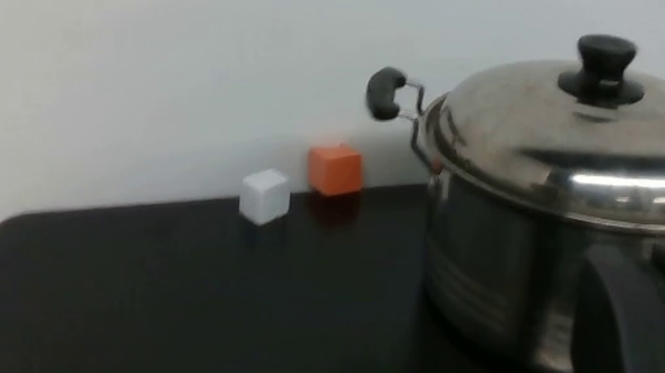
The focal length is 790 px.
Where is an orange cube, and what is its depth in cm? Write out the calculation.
Location: (335, 168)
Edge pixels: (307, 170), (362, 170)
Size in the image = 362 - 307 = 55 px
Physical size ≈ 4.9 cm
Depth = focal length × physical size / size in the image = 790 × 4.9 / 55 = 70.4 cm
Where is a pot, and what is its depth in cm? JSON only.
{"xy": [504, 290], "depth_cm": 48.4}
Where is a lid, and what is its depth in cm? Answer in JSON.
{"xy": [589, 138], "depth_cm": 45.8}
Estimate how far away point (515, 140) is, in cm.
47.1
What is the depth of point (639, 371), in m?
0.078
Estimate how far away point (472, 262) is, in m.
0.497
